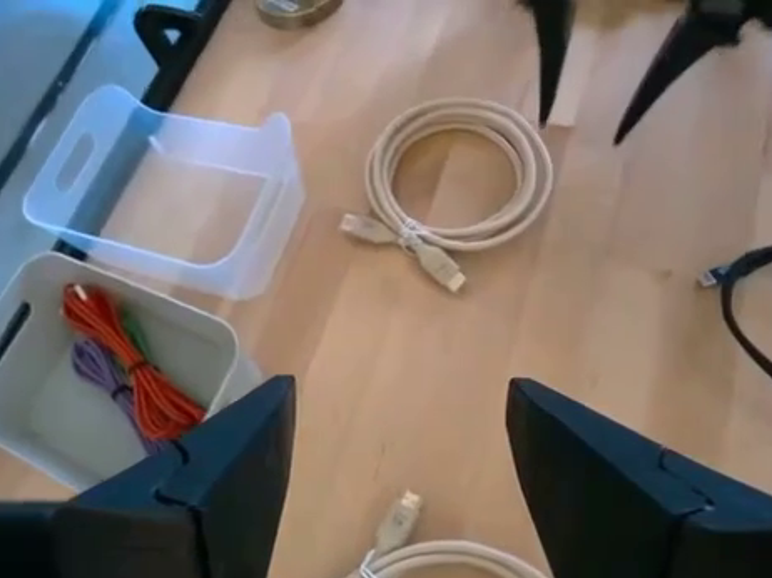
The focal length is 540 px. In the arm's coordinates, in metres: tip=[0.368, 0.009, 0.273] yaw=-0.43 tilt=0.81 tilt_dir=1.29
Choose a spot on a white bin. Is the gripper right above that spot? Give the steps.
White bin: at (60, 426)
Going straight down, the gripper lands at: (430, 516)
Offset right in the image ≈ -0.287 m
Offset up in the image ≈ 0.069 m
Image right, in the arm's axes = (cos(yaw), sin(yaw)) = (cos(-0.43), sin(-0.43)) = (0.909, -0.417)
Image up, in the arm's axes = (-sin(yaw), cos(yaw)) = (0.417, 0.909)
Move = offset right × image right + offset up × image up = -0.287 × (0.909, -0.417) + 0.069 × (0.417, 0.909) = (-0.232, 0.182) m
New position = tip + move = (0.368, 0.009) + (-0.232, 0.182) = (0.136, 0.191) m
Distance to move = √((-0.232)² + 0.182²) = 0.295 m
Lined up (within 0.02 m)? 0.295 ≥ 0.02, so no
